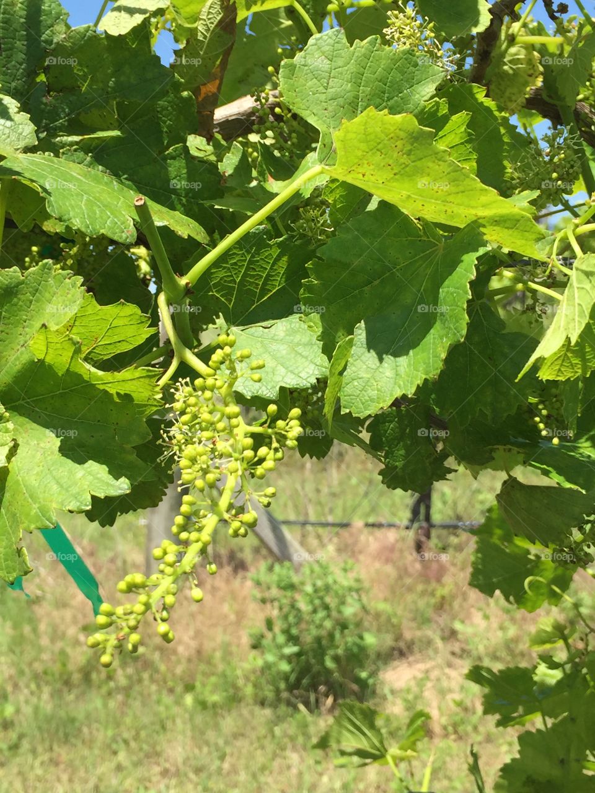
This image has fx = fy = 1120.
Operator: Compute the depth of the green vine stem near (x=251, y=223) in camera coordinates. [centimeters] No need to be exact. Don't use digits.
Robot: fifty-four centimetres
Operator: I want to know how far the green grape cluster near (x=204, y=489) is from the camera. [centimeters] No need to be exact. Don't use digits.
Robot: forty-seven centimetres
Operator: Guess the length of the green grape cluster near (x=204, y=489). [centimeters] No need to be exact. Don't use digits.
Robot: fifteen centimetres
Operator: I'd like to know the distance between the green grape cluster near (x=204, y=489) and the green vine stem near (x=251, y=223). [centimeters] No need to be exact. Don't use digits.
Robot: fourteen centimetres
